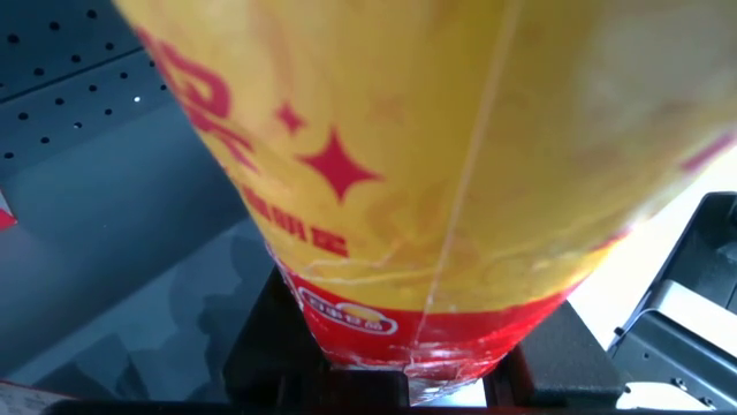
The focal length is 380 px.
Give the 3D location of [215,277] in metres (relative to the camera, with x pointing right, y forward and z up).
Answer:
(-0.102, 0.250, -0.043)

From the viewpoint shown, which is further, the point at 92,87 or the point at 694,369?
the point at 694,369

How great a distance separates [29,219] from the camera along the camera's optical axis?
0.839 ft

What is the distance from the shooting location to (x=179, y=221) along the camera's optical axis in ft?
0.882

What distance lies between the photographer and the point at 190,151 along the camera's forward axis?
307mm

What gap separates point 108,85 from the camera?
0.295 meters

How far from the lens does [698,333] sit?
436mm

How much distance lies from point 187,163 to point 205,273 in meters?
0.101

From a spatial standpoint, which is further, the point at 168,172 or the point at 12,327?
the point at 168,172

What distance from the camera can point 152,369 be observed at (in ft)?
0.708

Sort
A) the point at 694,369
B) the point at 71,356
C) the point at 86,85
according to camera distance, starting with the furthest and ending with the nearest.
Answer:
the point at 694,369, the point at 86,85, the point at 71,356

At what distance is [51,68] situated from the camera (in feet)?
0.867

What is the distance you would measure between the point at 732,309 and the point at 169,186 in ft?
2.090

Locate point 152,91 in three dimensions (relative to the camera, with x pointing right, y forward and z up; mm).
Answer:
(-187, 324, 105)

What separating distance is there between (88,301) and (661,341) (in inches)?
23.31

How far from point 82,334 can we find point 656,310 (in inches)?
22.96

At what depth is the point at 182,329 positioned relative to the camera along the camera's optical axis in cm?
23.0

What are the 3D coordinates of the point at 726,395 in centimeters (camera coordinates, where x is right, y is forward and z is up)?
(40.2, 41.7, -20.6)

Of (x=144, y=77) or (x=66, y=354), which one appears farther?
(x=144, y=77)

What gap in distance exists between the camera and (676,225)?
545 millimetres

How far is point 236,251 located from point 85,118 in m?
0.168

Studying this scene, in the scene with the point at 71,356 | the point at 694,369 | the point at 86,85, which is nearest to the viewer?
the point at 71,356

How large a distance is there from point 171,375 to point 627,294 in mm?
545
